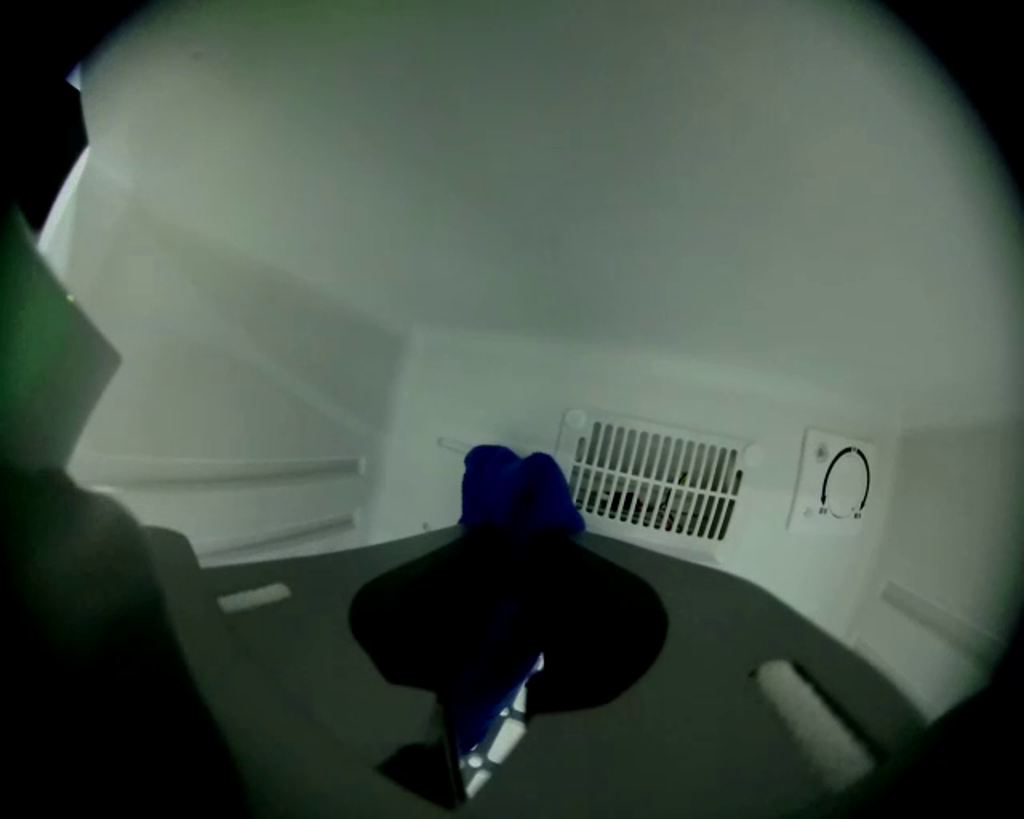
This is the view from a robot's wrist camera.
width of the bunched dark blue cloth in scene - 37 mm.
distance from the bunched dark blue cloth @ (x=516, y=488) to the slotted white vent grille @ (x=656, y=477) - 69 mm.
